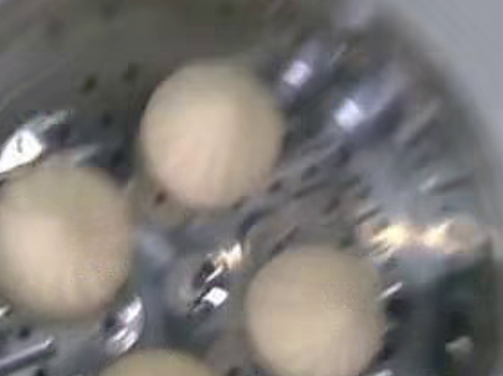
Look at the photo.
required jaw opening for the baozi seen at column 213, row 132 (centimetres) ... 7.4
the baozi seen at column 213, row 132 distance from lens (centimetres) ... 29.0
